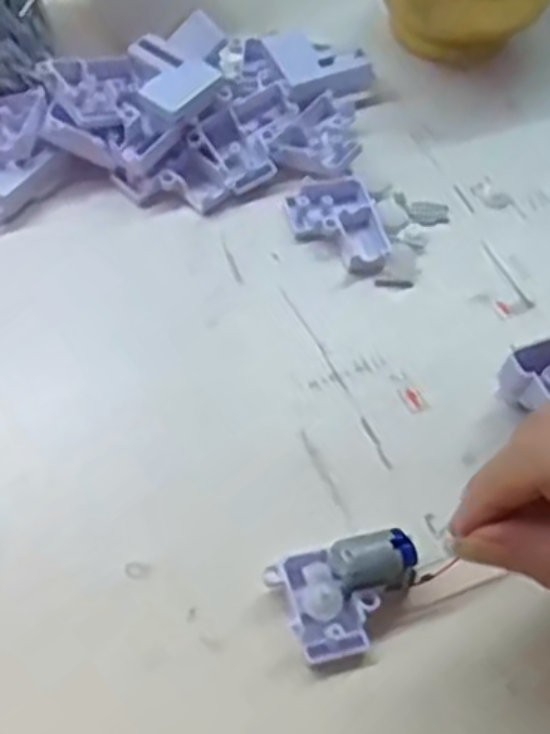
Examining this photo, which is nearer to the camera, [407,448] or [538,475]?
[538,475]

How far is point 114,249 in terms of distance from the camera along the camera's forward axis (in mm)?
392

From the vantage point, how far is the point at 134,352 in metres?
0.362

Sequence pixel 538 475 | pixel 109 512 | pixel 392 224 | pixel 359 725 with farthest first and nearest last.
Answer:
1. pixel 392 224
2. pixel 109 512
3. pixel 359 725
4. pixel 538 475

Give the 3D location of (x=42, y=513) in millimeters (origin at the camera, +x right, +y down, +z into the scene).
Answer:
(-83, 53, 323)

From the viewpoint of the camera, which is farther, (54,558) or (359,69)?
(359,69)

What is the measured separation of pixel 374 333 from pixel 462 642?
0.133 m

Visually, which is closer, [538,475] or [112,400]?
[538,475]

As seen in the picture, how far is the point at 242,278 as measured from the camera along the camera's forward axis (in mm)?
395

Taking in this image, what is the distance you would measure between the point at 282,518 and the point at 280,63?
9.31 inches

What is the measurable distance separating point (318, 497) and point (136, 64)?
0.228 metres

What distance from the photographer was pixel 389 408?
36.4 cm

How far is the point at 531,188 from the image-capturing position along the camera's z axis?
1.448 feet

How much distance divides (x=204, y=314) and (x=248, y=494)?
3.30 inches

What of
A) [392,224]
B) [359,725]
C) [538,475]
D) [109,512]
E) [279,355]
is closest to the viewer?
[538,475]

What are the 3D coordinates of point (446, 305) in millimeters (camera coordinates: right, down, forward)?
(73, -26, 397)

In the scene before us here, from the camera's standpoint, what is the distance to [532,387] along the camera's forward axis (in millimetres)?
346

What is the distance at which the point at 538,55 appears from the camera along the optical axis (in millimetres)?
481

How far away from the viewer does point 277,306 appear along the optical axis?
1.271 feet

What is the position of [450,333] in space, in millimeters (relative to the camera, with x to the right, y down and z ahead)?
(73, -14, 388)

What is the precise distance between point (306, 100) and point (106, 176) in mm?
106

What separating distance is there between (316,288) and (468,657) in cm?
16.5

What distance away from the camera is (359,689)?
0.298 m
